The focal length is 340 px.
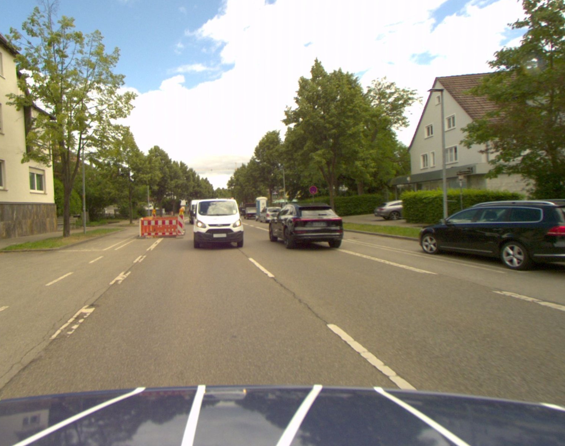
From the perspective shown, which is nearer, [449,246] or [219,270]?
[219,270]

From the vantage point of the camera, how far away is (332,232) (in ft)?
36.4

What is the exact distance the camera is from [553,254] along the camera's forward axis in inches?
319

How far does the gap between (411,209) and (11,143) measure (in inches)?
960

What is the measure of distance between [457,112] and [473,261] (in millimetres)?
23911

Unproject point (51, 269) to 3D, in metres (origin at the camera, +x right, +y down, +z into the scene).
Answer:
(-6.76, 1.39, 8.88)

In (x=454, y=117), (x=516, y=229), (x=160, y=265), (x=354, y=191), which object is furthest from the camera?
(x=354, y=191)

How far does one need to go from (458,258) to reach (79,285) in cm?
1058

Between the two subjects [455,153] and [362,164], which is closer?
[362,164]

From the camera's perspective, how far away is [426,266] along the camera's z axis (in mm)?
10258

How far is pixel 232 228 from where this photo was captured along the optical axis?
14.1 m

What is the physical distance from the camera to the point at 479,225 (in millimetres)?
9948

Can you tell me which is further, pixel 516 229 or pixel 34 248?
pixel 34 248

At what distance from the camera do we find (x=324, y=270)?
941 centimetres

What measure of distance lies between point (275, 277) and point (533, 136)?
41.8 ft

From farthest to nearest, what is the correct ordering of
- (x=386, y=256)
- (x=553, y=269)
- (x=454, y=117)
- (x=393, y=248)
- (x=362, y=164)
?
(x=454, y=117) > (x=362, y=164) > (x=393, y=248) > (x=386, y=256) > (x=553, y=269)

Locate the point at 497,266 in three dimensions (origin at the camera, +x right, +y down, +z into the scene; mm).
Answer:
(5115, 1078, 10126)

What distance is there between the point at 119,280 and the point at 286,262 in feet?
16.4

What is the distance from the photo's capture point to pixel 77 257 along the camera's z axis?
1119 cm

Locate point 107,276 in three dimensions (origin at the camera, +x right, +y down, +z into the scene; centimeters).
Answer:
(-460, 140, 824)

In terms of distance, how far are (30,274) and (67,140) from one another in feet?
25.1

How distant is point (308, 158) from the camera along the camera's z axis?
24.5m

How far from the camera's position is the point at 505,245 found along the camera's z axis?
29.9ft
